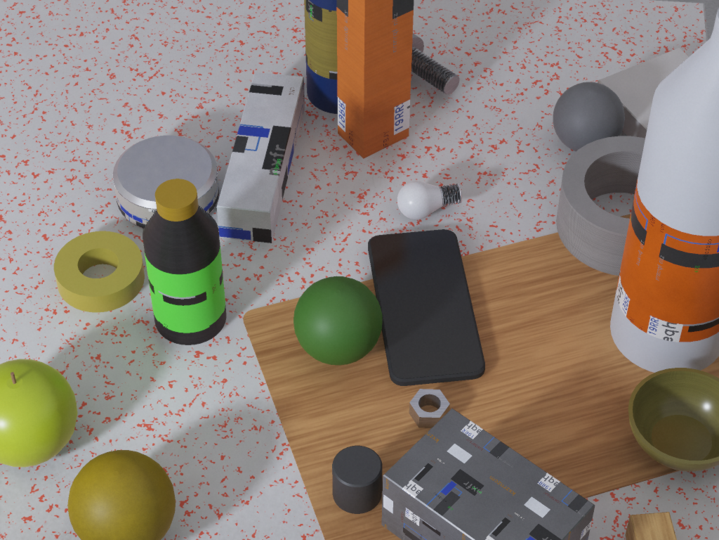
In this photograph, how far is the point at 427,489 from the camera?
3.469 feet

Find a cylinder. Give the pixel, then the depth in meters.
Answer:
[357,479], 1.094 meters

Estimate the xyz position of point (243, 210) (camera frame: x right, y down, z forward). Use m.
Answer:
(-0.092, -0.047, 1.265)

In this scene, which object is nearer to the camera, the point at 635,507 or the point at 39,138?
the point at 635,507

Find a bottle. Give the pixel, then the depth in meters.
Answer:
(184,266), 1.152 meters

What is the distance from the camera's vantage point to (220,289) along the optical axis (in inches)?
47.27

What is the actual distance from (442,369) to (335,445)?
10.2 centimetres

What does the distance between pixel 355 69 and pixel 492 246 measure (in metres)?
0.182

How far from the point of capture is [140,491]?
1.052m

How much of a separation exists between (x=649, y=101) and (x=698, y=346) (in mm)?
273

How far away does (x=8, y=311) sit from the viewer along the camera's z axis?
1241 millimetres

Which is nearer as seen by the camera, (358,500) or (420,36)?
(358,500)

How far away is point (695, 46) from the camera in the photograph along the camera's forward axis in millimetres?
1453

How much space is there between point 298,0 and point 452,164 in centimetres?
25.7

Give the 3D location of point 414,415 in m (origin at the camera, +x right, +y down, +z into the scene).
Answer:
(0.040, 0.107, 1.166)

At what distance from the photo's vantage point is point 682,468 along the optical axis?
1116 mm

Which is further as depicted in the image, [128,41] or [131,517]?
[128,41]

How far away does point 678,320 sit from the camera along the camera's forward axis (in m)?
1.153

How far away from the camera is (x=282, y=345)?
3.996 ft
